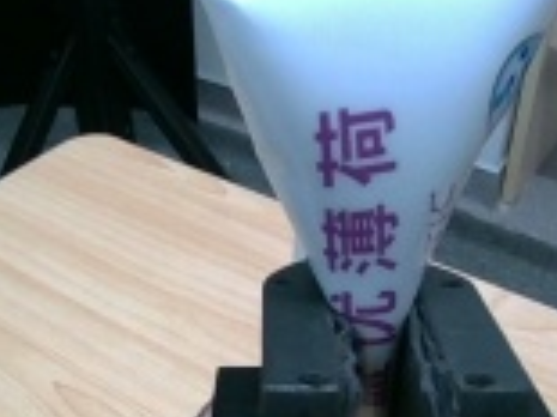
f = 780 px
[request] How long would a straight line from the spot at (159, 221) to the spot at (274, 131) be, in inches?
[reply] 16
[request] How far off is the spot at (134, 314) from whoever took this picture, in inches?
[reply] 16
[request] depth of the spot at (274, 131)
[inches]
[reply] 3
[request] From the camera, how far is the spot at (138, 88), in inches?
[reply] 57
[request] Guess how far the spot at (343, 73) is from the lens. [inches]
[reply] 3
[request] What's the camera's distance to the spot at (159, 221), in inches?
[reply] 19
